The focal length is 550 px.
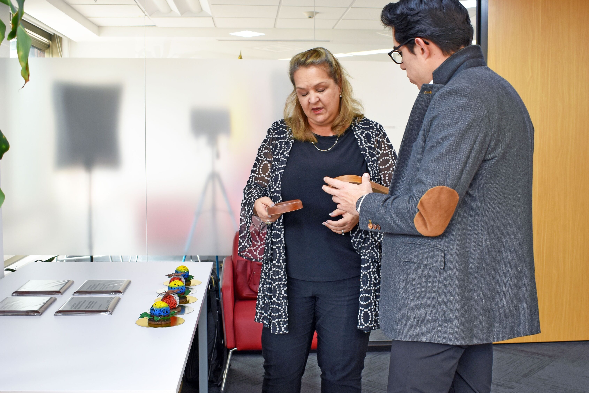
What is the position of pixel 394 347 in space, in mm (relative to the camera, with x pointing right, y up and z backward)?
(259, -389, -1417)

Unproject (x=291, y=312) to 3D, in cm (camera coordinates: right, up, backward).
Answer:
(-1, -40, -189)

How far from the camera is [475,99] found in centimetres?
127

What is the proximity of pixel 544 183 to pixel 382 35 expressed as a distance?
4.72ft

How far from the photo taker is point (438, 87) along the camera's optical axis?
4.55 ft

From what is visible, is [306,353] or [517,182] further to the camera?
[306,353]

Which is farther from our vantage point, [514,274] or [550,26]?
[550,26]

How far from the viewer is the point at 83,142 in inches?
137

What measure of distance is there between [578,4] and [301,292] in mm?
2961

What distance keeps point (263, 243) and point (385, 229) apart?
69cm

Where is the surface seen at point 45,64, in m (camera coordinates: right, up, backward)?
(-1.55, 0.82, -3.42)

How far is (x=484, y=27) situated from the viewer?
3.54 metres

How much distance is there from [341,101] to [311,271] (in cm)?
60

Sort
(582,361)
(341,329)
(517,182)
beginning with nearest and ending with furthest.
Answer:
(517,182) < (341,329) < (582,361)

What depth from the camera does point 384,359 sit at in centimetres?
343

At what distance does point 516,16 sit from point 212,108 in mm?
2050

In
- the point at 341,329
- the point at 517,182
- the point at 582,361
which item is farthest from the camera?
the point at 582,361

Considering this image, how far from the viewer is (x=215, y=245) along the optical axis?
3540 mm

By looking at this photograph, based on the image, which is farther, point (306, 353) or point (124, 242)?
point (124, 242)

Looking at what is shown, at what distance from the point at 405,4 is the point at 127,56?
2.45m

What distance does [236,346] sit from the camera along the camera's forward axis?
3.24 m

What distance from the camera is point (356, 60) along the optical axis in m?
3.50

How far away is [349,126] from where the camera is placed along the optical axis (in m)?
1.93
